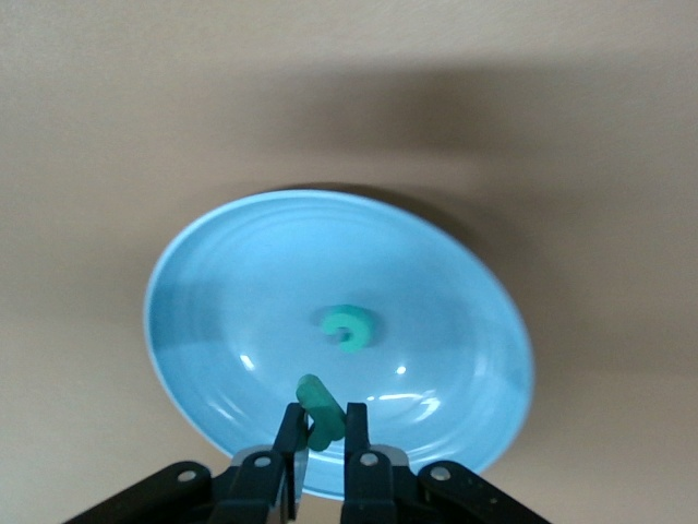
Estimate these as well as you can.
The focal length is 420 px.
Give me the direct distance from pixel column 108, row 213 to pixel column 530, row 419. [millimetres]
256 mm
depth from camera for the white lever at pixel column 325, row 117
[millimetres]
can't see any white lever
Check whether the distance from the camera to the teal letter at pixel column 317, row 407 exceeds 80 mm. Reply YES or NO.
YES
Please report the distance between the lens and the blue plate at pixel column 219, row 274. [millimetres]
220 mm
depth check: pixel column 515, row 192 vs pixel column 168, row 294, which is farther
pixel column 168, row 294
